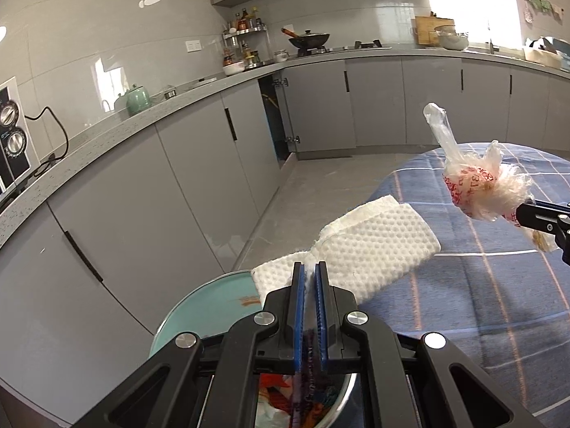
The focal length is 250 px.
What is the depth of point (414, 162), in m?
0.404
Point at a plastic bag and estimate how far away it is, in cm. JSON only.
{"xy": [487, 189], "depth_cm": 16.2}
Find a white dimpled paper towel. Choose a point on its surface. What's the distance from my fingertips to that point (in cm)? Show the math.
Where the fingertips would meet: at (306, 273), depth ≈ 13.1 cm
White dimpled paper towel: at (383, 238), depth ≈ 13.7 cm
Ahead = object depth - fingertip depth = 13.7 - 13.1 = 0.6 cm
Right of the fingertips ≈ 4.3 cm
Down from the fingertips ≈ -1.7 cm
Distance = √(ahead² + right² + down²) = √(0.6² + 4.3² + (-1.7)²) = 4.7 cm
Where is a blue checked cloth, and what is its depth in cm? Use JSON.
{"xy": [478, 288], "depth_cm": 19.2}
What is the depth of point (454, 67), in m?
1.287
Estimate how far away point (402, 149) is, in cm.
175.6
